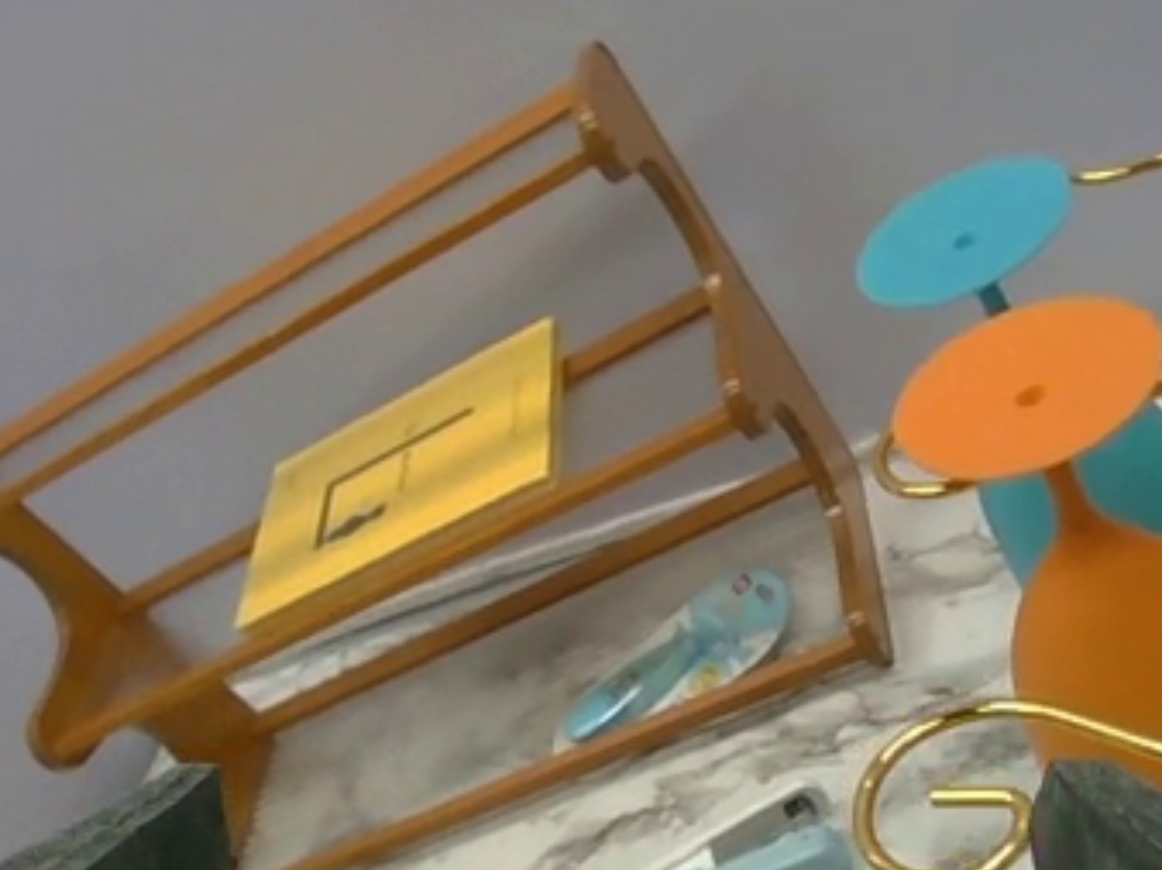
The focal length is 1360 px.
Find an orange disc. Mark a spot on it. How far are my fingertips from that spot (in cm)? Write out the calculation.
Where the fingertips would meet: at (631, 785), depth ≈ 14.9 cm
Orange disc: at (1036, 386), depth ≈ 36.7 cm
Ahead = object depth - fingertip depth = 36.7 - 14.9 = 21.8 cm
Right of the fingertips ≈ 10.0 cm
Down from the fingertips ≈ -8.1 cm
Straight-line distance = √(ahead² + right² + down²) = √(21.8² + 10.0² + (-8.1)²) = 25.3 cm
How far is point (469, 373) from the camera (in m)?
0.813
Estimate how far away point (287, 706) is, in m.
0.983
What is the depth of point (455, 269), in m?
0.816
